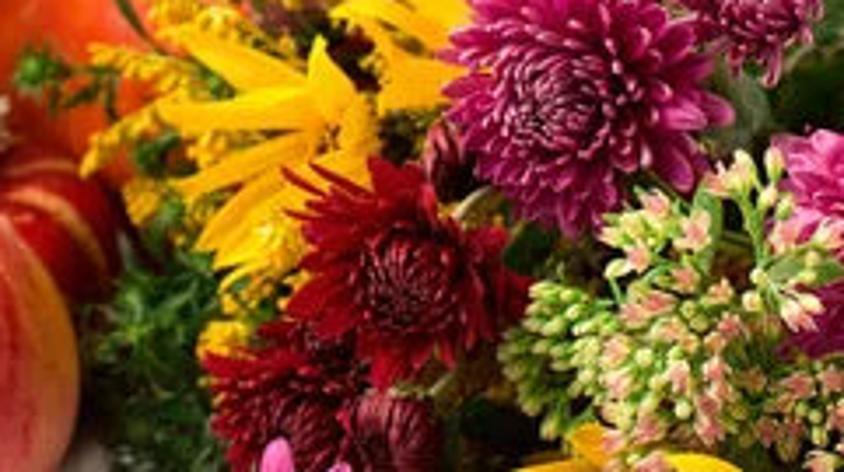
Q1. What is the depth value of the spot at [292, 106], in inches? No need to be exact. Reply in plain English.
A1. The range from the camera to the spot at [292, 106] is 33in.

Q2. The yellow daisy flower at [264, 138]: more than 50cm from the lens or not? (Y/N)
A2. Y

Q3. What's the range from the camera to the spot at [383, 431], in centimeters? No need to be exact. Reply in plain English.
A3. The distance from the camera to the spot at [383, 431] is 79cm.

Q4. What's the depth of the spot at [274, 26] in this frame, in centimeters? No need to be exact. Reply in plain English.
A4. Seen from the camera, the spot at [274, 26] lies at a depth of 88cm.

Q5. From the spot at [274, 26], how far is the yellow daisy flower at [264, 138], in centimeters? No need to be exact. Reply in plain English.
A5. From the spot at [274, 26] to the yellow daisy flower at [264, 138] it is 3cm.

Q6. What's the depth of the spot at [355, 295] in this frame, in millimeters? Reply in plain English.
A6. The spot at [355, 295] is at a depth of 763mm.

